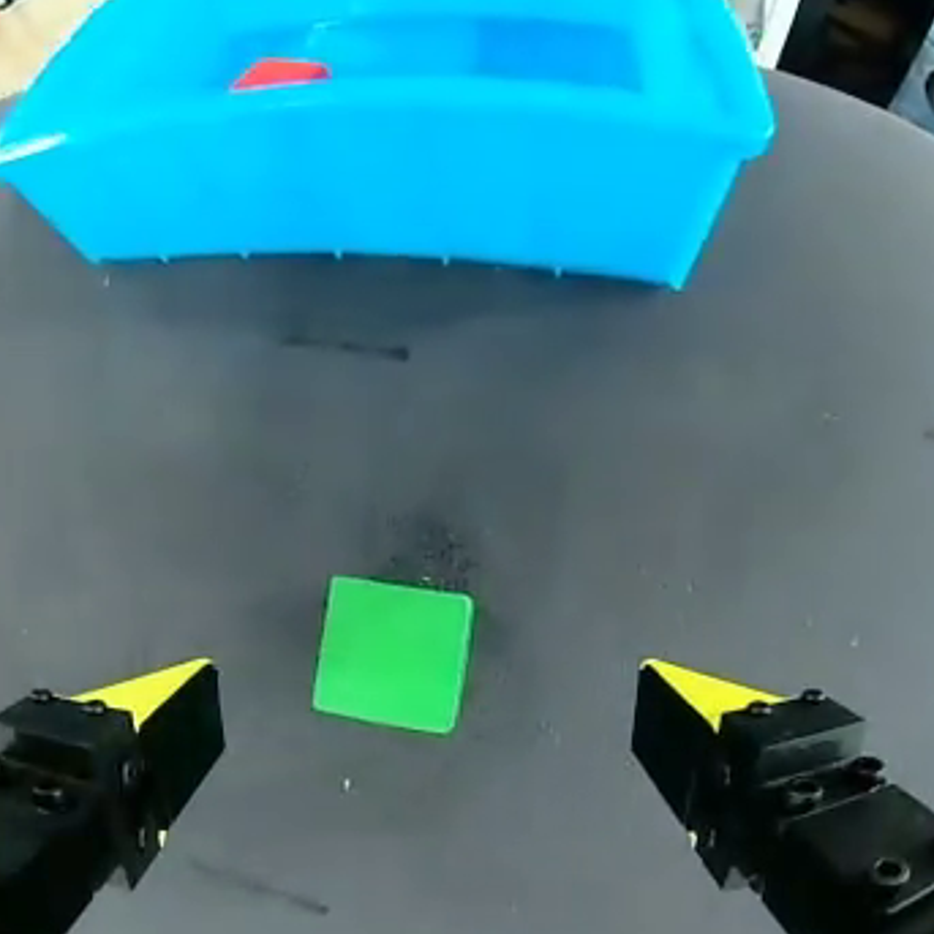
> please estimate depth for the blue plastic box at pixel <543, 99>
Roughly is fine.
Around 10 cm
> please estimate depth for the green cube at pixel <390, 665>
Roughly is fine.
Around 11 cm
> What's the distance between the blue plastic box at pixel <543, 99> and the green cube at pixel <390, 665>? Roughly is fine.
Around 12 cm
> The green cube at pixel <390, 665> — how wide is it in reality? Roughly is fine.
Around 3 cm
